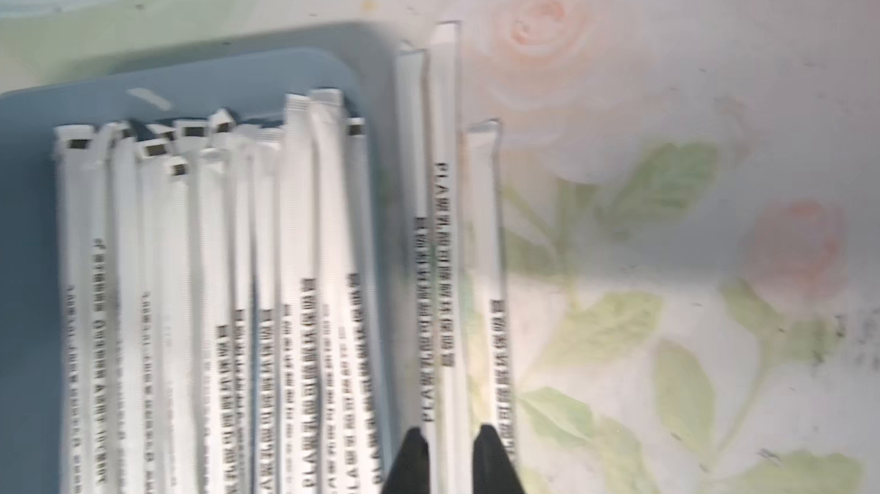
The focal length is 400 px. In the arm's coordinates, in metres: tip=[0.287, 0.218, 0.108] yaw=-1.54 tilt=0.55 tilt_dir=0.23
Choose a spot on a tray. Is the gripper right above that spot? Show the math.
Tray: at (10, 218)
Going straight down, the gripper lands at: (462, 342)
Error right in the image ~ -0.218 m
Error up in the image ~ 0.055 m
Image right, in the arm's axes = (cos(yaw), sin(yaw)) = (cos(-1.54), sin(-1.54)) = (0.031, -1.000)
Image up, in the arm's axes = (-sin(yaw), cos(yaw)) = (1.000, 0.031)
Move = error right * image right + error up * image up = -0.218 * (0.031, -1.000) + 0.055 * (1.000, 0.031) = (0.048, 0.220) m
Goal = tip + move = (0.287, 0.218) + (0.048, 0.220) = (0.335, 0.438) m
Distance to move = sqrt(0.048**2 + 0.220**2) = 0.225 m
Lined up (within 0.02 m)? 0.225 >= 0.02, so no
